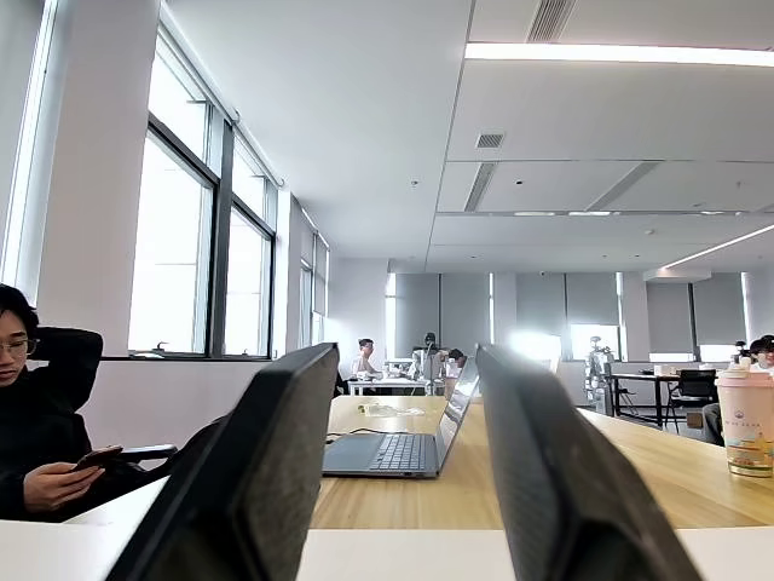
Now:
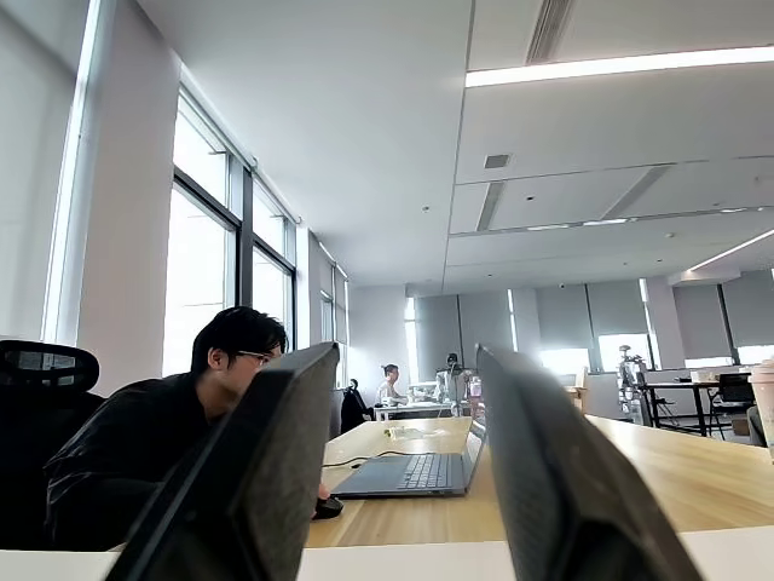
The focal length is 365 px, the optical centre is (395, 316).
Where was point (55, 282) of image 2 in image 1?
[13, 230]
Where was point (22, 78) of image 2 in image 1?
out of view
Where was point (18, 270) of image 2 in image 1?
out of view
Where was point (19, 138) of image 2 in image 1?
out of view
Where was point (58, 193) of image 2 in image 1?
[20, 133]
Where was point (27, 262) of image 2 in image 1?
out of view
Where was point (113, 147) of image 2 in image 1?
[81, 86]
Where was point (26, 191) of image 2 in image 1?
out of view
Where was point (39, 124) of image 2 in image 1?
[3, 56]
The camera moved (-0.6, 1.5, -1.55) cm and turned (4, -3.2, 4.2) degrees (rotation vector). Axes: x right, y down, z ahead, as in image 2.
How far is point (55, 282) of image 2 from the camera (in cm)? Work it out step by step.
Match in image 1: (13, 230)
Lens distortion: small
Corrected for the turn = (13, 230) rotated by (-4, 3.2, -4.2) degrees = (53, 286)
Parallax in y = 286 - 282 = 4 px, too small to triangulate
Depth ≈ 141.0 cm
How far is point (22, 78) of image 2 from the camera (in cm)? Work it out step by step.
Match in image 1: out of view, so can't triangulate
Depth ≈ 130.1 cm
